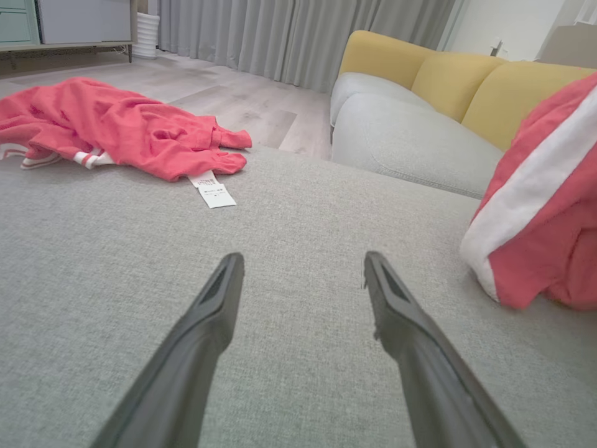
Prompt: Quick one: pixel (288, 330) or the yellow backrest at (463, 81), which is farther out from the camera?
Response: yellow backrest at (463, 81)

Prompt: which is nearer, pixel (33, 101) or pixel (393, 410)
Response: pixel (393, 410)

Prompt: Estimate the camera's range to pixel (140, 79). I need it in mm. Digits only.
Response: 2184

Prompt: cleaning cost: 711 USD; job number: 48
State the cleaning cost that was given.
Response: 711 USD

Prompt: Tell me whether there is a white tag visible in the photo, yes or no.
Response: Yes, a white tag is visible.

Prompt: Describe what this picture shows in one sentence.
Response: Two dark gripper fingers point out over a grey fabric surface with reddish-pink cloth items on the left and right, and a sofa and curtains are in the background.

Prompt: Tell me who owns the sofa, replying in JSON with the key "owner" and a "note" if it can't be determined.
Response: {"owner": null, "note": "The photo doesn't show who owns the sofa."}

